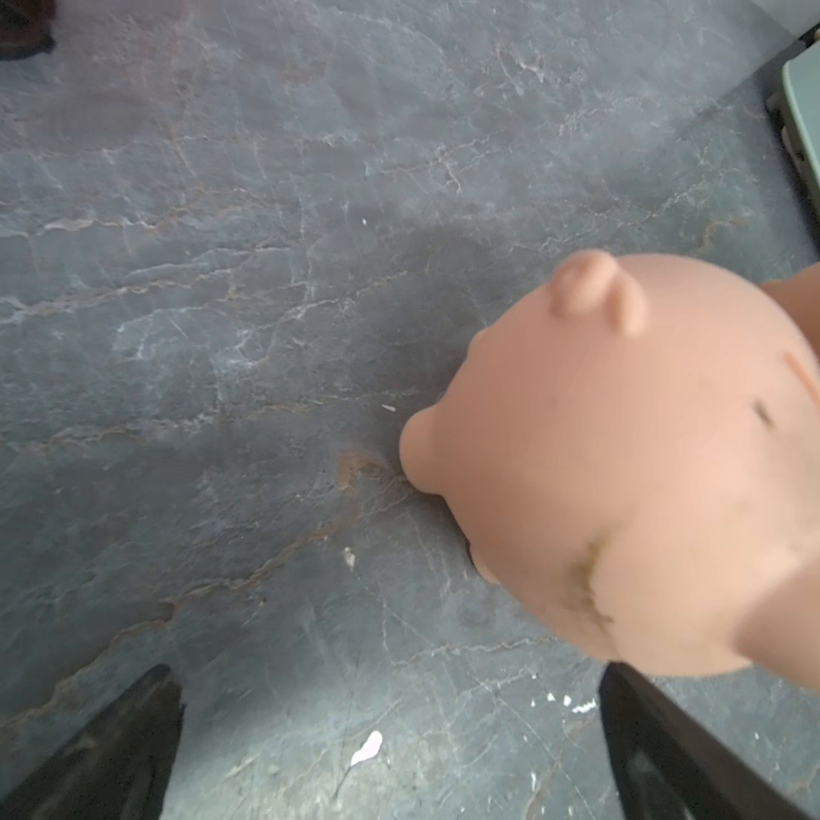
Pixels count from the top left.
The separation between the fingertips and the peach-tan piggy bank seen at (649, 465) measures 68 millimetres.
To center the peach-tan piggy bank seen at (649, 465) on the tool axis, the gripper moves 54 millimetres right and 36 millimetres up.
